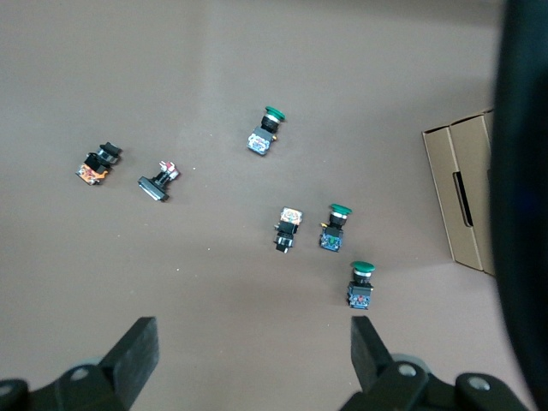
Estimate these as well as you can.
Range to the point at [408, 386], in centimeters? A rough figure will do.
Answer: 10 centimeters
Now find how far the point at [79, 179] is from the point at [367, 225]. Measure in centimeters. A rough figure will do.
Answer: 52 centimeters
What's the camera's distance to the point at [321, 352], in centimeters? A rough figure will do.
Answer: 60 centimeters
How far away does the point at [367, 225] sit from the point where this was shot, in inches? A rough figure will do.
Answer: 23 inches
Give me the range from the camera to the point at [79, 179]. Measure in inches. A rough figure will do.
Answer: 23 inches
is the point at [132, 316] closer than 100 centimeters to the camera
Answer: Yes
